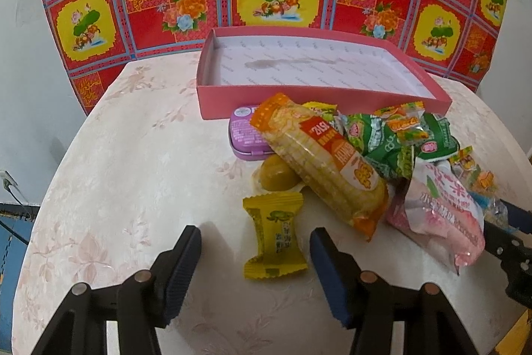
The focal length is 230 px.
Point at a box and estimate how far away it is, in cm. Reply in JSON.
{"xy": [316, 96], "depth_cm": 17.8}
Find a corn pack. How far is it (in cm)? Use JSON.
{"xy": [324, 164], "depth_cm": 11.9}
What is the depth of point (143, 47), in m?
0.281
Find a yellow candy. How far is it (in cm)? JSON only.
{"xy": [275, 235], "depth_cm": 11.3}
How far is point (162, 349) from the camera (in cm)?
8.5
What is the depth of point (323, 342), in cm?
8.9
